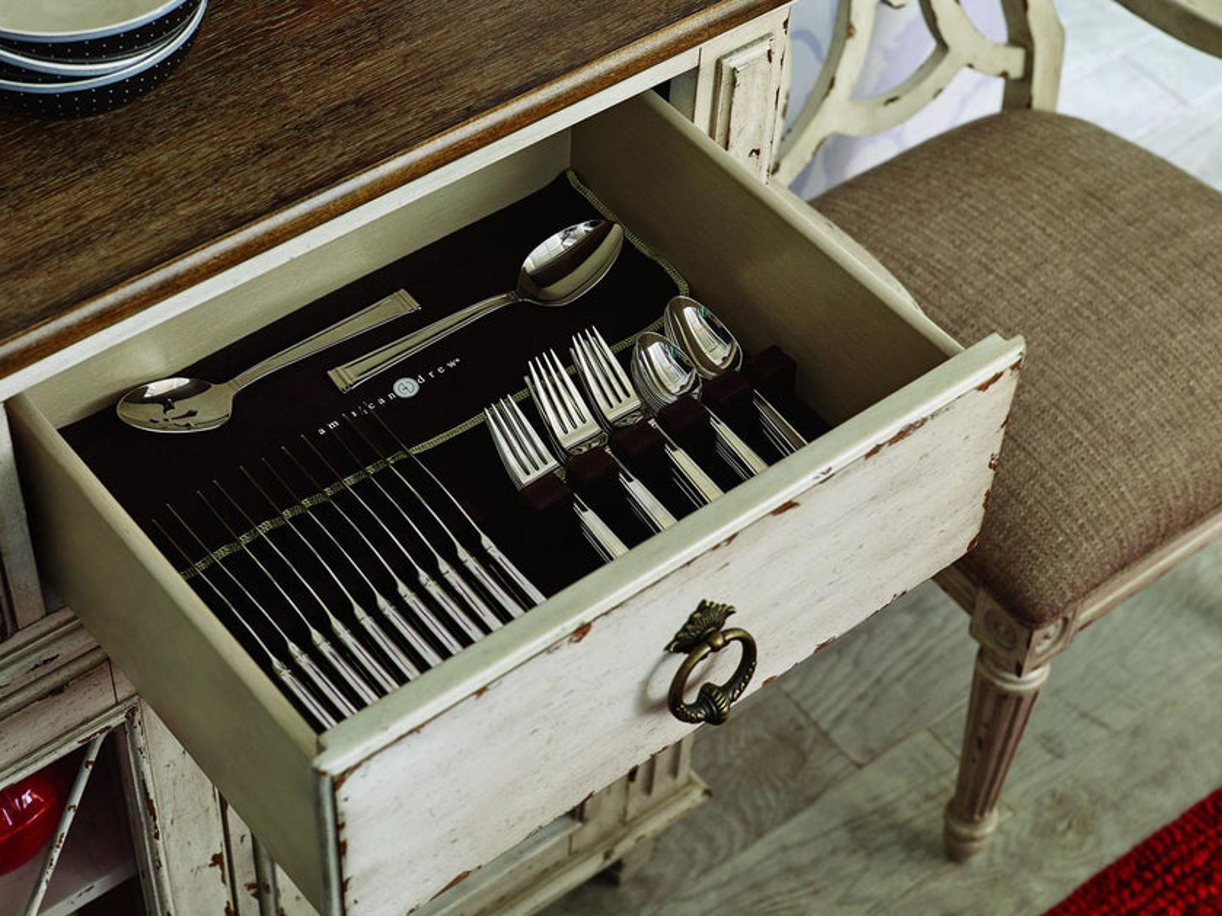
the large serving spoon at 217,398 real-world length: 0.20 meters
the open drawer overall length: 0.52 meters
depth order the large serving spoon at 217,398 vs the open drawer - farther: The large serving spoon
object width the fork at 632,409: 0.03 meters
